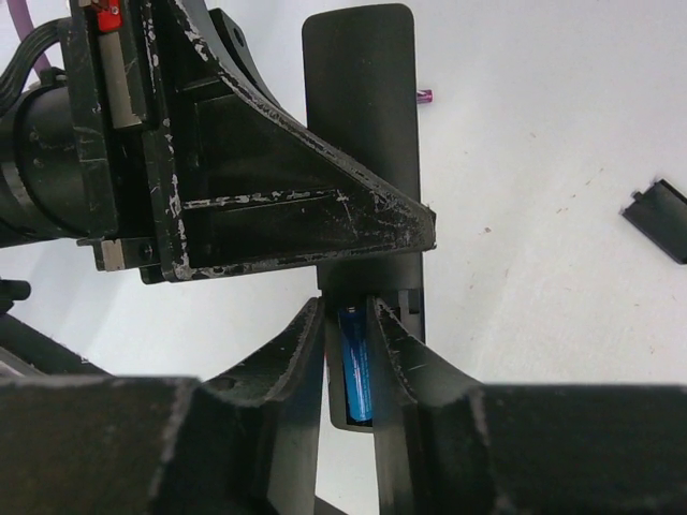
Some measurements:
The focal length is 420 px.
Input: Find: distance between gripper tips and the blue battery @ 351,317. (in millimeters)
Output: roughly 6 mm
